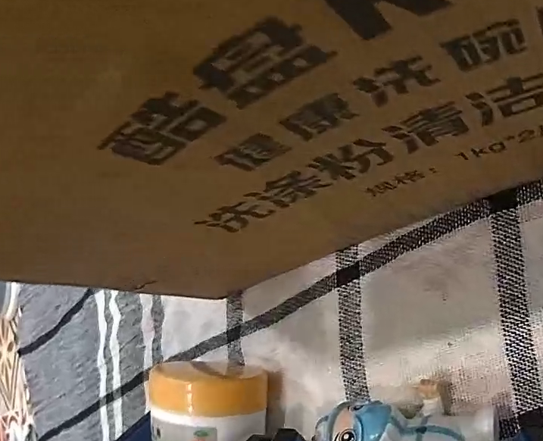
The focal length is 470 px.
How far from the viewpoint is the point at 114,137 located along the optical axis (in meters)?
0.065

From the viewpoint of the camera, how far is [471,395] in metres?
0.111

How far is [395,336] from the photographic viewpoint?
12.9 centimetres

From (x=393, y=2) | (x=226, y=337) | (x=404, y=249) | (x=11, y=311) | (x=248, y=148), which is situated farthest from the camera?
(x=11, y=311)

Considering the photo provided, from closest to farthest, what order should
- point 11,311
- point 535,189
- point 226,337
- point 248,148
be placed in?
point 248,148 → point 535,189 → point 226,337 → point 11,311

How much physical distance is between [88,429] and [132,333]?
74 millimetres

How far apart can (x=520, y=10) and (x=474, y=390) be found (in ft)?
0.328

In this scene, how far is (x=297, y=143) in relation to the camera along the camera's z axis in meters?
0.076

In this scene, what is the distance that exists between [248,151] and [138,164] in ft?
0.059

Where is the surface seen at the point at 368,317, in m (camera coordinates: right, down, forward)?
(0.029, 0.029, 0.136)

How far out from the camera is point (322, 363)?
0.143 meters

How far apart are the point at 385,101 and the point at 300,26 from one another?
0.023m

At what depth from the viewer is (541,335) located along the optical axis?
0.337 feet

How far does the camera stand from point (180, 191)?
85mm

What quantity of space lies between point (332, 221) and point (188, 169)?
1.92 inches

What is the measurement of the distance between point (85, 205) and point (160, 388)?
0.075 meters

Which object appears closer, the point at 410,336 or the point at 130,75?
the point at 130,75

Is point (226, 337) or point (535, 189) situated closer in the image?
point (535, 189)

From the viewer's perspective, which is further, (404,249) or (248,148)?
(404,249)

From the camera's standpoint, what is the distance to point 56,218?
0.272 feet

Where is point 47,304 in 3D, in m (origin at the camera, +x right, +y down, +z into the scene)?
(-0.152, 0.046, 0.283)

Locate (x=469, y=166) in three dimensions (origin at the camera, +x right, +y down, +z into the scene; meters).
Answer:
(0.042, -0.013, 0.094)

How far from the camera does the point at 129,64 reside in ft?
0.170
